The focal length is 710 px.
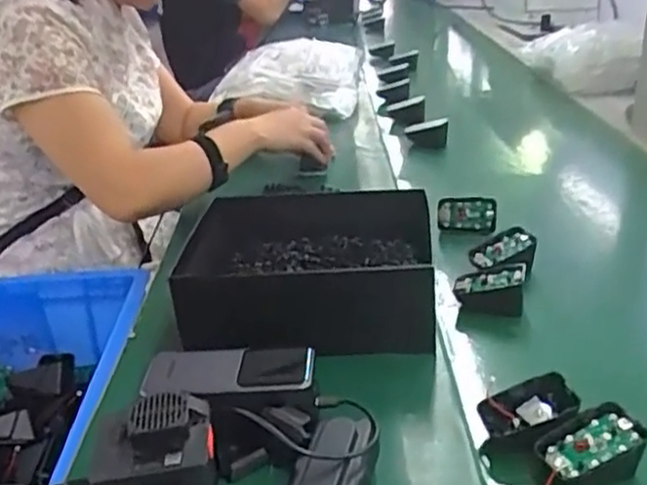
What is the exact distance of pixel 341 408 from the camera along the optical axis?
0.539 meters

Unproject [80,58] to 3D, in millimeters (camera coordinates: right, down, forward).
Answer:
(-312, -237, 915)

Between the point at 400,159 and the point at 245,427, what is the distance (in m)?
0.794

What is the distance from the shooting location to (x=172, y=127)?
1.296 m

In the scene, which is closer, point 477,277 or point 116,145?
point 477,277

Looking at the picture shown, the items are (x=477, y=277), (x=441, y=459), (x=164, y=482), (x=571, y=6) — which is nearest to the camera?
(x=164, y=482)

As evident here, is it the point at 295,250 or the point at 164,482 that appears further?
the point at 295,250

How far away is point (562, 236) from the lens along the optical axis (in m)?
0.959

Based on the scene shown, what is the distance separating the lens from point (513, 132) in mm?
1665

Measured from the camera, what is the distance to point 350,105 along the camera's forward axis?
139.3 cm

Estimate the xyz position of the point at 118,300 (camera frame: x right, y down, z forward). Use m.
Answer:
(-0.262, 0.074, 0.911)

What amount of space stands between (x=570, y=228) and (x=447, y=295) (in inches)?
12.77

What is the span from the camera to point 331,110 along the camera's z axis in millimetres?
1373

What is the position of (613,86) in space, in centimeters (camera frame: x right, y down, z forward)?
(62.1, -33.4, 151.5)

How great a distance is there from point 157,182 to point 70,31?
0.232 metres

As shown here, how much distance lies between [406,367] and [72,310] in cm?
49.7

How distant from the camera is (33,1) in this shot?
921mm

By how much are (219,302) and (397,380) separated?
0.170 metres

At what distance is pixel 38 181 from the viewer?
1.005 metres

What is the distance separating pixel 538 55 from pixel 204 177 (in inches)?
45.33

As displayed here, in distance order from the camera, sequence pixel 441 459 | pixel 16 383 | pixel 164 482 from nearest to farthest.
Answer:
pixel 164 482, pixel 441 459, pixel 16 383

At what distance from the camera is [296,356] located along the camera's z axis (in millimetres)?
555

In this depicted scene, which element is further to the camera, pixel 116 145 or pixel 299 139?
pixel 299 139
